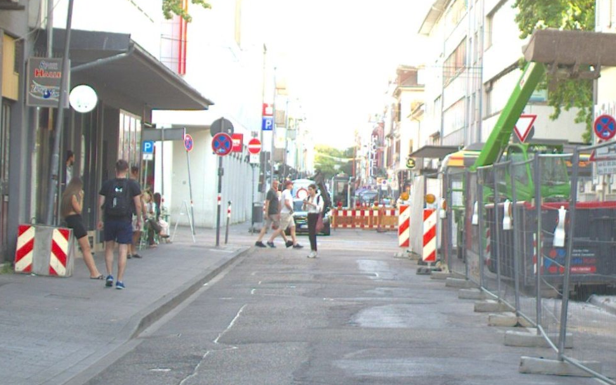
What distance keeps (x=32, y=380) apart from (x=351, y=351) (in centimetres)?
494

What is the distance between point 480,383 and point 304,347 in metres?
4.82

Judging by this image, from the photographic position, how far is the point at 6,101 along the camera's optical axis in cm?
3151

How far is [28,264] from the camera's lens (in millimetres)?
33895

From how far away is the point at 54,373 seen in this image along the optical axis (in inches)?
748

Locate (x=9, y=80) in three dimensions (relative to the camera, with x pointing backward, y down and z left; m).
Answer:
(-31.30, -1.59, 4.28)

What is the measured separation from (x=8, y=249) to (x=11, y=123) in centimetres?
181

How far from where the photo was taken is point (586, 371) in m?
19.0

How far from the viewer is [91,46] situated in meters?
34.1

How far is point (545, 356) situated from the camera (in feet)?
72.9

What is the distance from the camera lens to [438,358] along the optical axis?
2133 cm

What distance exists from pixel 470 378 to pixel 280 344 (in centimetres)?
470

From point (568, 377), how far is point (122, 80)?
24163 mm

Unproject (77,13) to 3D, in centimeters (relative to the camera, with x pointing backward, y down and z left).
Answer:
(-3613, -296, 382)

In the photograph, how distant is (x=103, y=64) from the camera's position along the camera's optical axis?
37289 millimetres

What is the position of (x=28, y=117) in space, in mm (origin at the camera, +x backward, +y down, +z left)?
(-33603, -1151, 4317)

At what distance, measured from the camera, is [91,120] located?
1579 inches

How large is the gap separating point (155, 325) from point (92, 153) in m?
15.1
